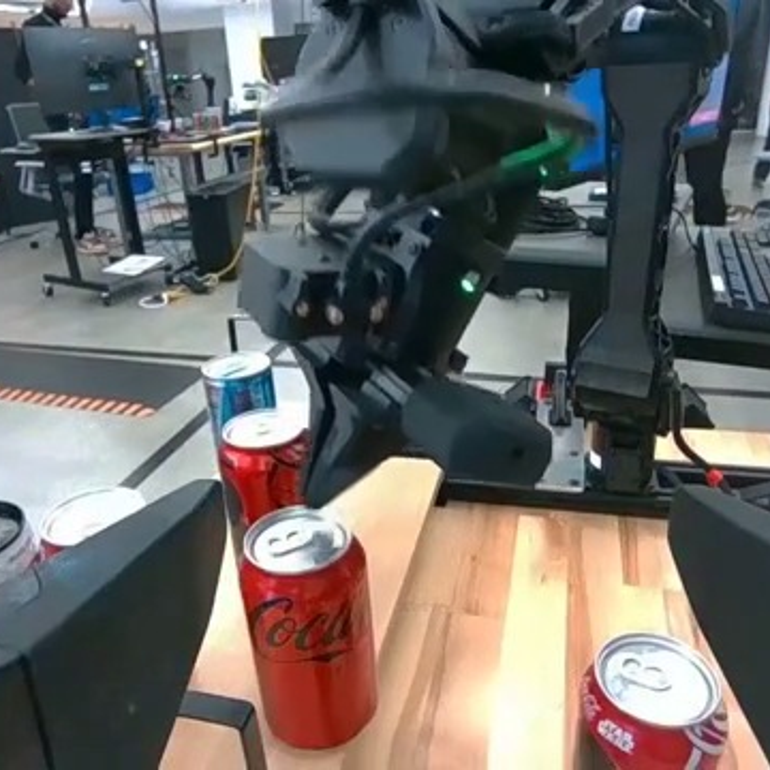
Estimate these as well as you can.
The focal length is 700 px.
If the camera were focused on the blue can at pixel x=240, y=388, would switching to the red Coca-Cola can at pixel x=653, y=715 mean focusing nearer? yes
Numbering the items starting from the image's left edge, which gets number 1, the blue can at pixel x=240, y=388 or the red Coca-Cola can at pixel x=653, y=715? the blue can
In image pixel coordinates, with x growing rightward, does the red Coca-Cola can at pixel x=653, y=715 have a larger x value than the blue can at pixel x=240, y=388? yes
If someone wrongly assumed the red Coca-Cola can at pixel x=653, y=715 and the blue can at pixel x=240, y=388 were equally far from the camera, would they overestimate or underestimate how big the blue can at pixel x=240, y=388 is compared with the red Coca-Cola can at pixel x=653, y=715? underestimate
